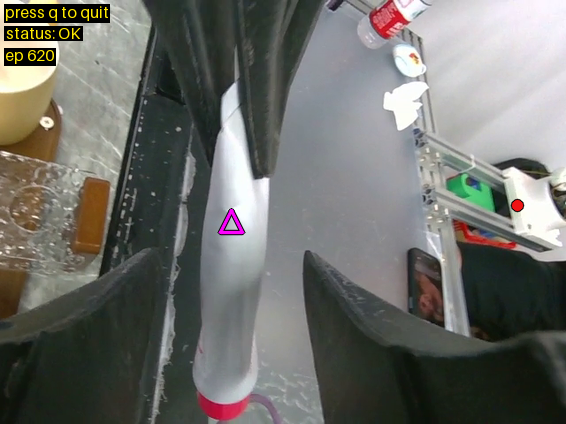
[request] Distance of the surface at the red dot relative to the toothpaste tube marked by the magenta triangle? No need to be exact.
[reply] 882 mm
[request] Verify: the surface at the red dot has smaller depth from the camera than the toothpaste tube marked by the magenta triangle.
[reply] no
